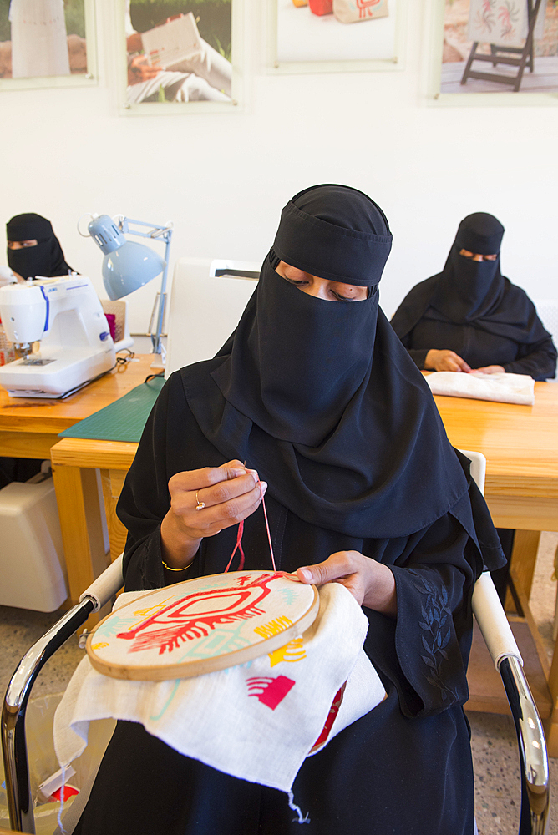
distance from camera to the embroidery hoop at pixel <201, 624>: 88.9cm
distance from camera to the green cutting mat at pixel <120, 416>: 182.9cm
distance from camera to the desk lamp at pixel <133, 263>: 197.2cm
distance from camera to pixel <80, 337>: 220.8cm
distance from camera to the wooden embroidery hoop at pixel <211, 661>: 81.0cm
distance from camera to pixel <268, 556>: 121.5cm
